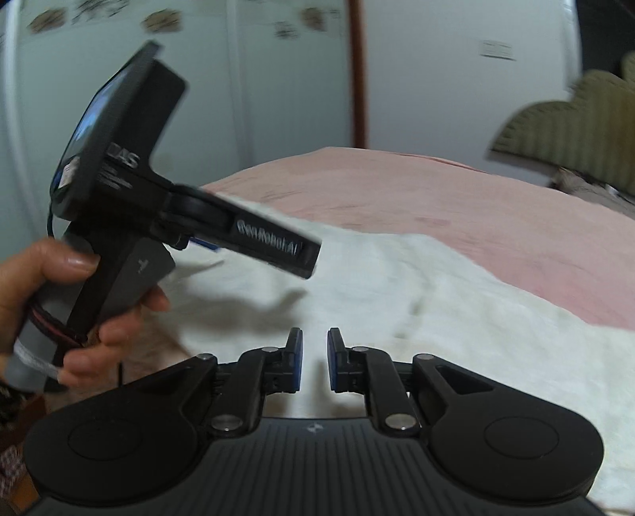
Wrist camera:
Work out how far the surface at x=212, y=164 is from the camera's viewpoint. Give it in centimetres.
92.4 centimetres
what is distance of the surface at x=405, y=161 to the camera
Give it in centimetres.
74.3 centimetres
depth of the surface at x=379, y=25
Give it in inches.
46.2 inches
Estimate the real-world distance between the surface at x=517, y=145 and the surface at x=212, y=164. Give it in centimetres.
131.4 centimetres
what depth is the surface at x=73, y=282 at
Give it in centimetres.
11.9 centimetres
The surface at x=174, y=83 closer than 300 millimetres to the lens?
Yes
